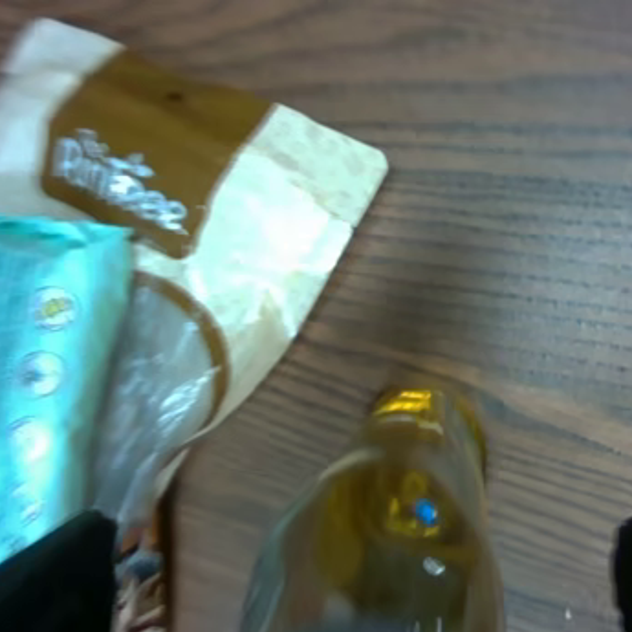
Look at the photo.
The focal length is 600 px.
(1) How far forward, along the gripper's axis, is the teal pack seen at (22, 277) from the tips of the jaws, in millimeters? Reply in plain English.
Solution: The forward distance from the fingertips along the tool axis to the teal pack seen at (22, 277) is 90 mm.
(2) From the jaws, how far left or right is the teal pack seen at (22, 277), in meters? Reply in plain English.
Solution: In the left-right direction, the teal pack seen at (22, 277) is displaced from the claw by 0.105 m to the left.
